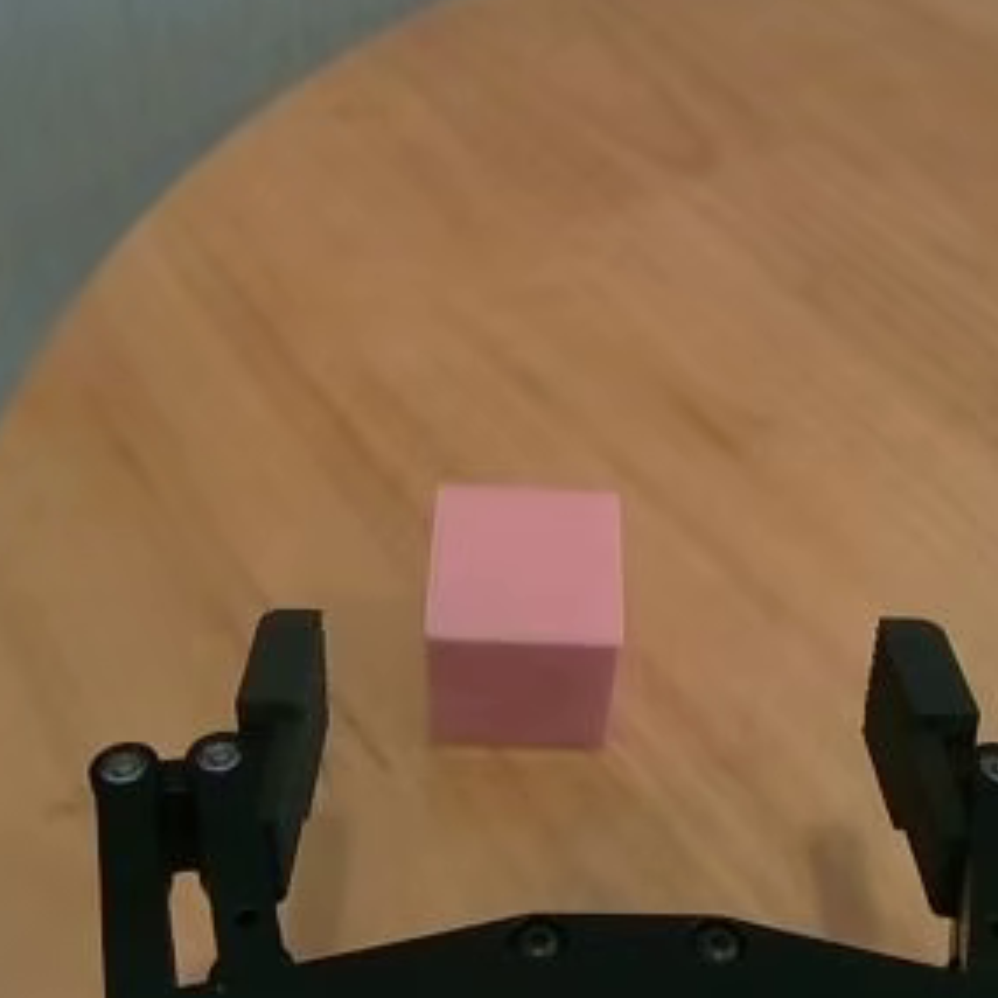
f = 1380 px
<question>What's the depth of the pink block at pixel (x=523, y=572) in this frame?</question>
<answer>I'd say 0.215 m.</answer>
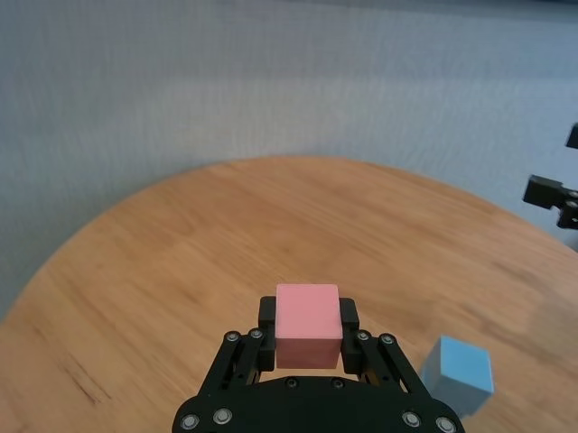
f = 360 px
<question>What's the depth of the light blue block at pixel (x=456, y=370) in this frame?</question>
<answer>I'd say 0.212 m.</answer>
